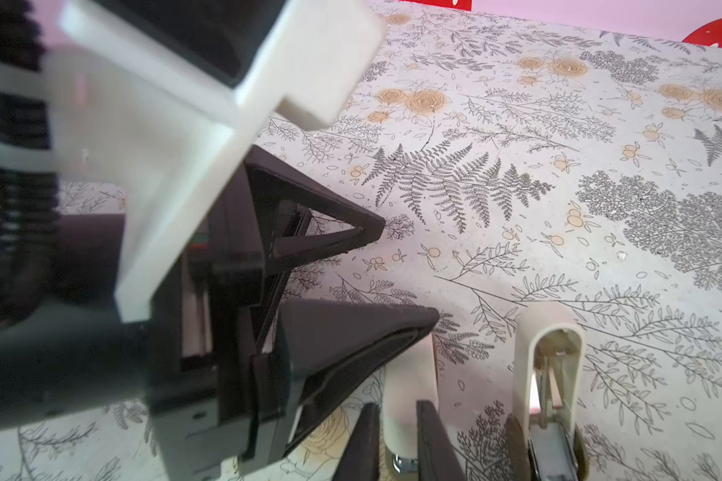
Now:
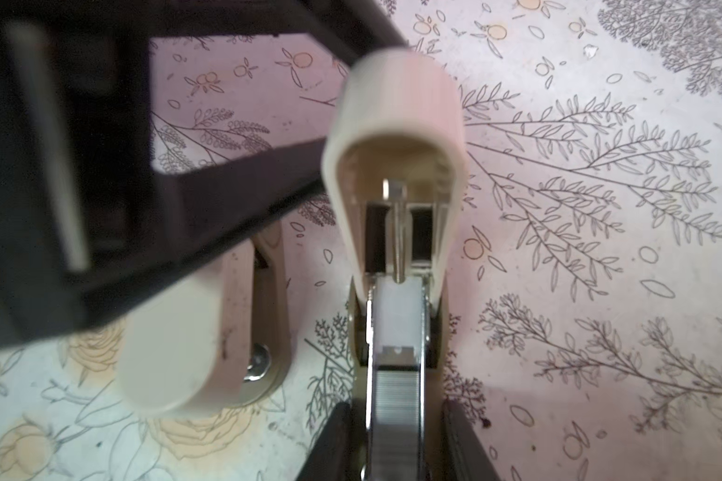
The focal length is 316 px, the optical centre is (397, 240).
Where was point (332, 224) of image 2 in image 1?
[462, 363]
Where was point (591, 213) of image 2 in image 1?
[641, 369]
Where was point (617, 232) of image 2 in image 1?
[661, 385]
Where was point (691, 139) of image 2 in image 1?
[704, 321]
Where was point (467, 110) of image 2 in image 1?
[543, 290]
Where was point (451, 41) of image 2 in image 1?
[527, 245]
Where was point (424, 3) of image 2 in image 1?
[507, 219]
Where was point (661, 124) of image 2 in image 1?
[681, 308]
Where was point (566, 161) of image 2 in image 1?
[616, 330]
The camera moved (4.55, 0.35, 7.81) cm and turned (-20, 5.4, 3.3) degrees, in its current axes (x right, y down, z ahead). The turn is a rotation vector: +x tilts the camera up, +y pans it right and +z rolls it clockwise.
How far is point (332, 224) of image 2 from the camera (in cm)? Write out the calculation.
Match in image 1: (462, 363)
Lens distortion: small, but non-square pixels can throw off triangulation
Estimated depth ≈ 11.8 cm
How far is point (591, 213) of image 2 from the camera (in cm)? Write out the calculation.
Match in image 1: (641, 369)
Lens distortion: small, but non-square pixels can throw off triangulation
Estimated depth ≈ 11.8 cm
